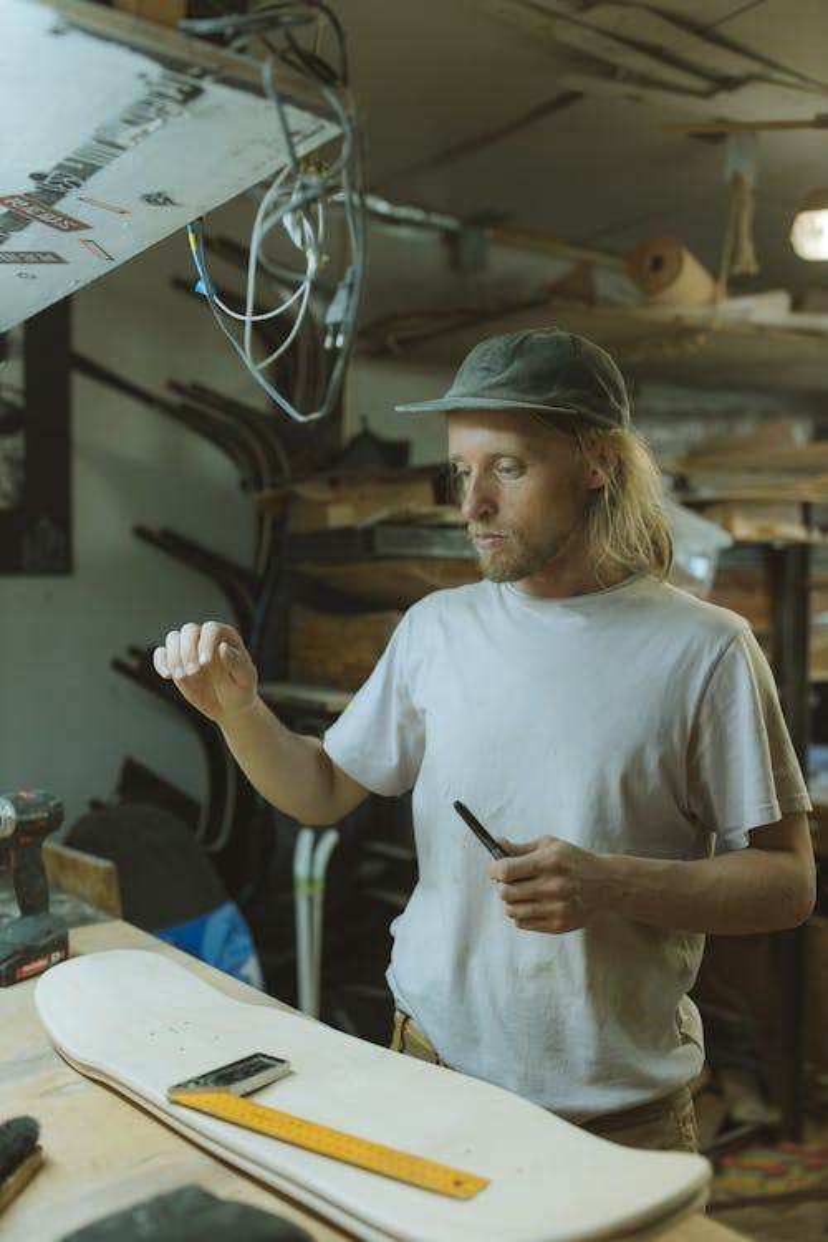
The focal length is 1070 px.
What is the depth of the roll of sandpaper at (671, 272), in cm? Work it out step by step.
Opposite edges: (628, 275), (712, 275)
Actual size ≈ 24.0 cm
Size in the image = 712 - 628 = 84 px
Depth = focal length · actual size / size in the image = 1070 · 24.0 / 84 = 305.7 cm
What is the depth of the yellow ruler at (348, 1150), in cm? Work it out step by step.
Opposite edges: (172, 1089), (478, 1192)
Actual size ≈ 30.8 cm
Size in the image = √((478 - 172)² + (1192 - 1089)²) = 323 px
Depth = focal length · actual size / size in the image = 1070 · 30.8 / 323 = 102.0 cm
